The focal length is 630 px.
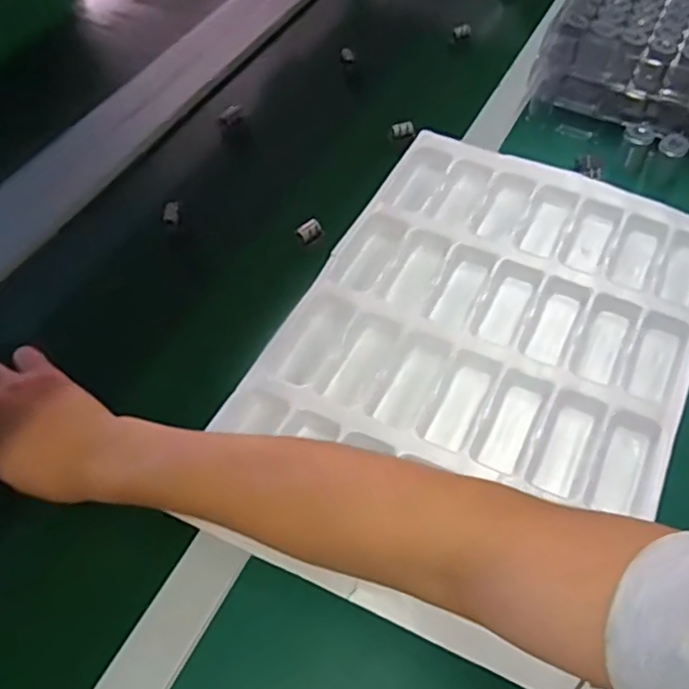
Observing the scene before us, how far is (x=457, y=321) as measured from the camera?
52.8 centimetres

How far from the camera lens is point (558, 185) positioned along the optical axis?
0.61 meters

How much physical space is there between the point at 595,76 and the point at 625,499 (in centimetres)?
45.4

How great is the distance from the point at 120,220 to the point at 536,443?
0.74 m

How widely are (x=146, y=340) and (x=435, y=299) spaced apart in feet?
1.99

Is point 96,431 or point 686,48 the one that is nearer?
point 96,431

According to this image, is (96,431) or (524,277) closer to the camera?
(96,431)

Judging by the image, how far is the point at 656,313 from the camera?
0.52 meters

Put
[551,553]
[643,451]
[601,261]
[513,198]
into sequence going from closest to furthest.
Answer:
[551,553]
[643,451]
[601,261]
[513,198]

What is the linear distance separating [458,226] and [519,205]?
2.67 inches

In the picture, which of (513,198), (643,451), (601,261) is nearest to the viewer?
(643,451)

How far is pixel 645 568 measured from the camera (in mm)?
223

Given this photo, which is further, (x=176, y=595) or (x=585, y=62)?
(x=585, y=62)

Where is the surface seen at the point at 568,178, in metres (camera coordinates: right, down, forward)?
(0.218, -0.157, 0.608)

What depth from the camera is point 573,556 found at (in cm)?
24.9

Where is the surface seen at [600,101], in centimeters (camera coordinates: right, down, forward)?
(27.2, -25.2, 67.2)

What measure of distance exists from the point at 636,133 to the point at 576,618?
1.804 feet

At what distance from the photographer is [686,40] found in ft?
2.13

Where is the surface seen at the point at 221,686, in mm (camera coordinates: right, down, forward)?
(-76, 215, 378)

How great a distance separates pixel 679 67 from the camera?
0.63m

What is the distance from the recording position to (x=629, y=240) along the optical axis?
1.906 feet

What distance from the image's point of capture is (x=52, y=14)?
1.01 m

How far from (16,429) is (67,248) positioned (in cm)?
58.3
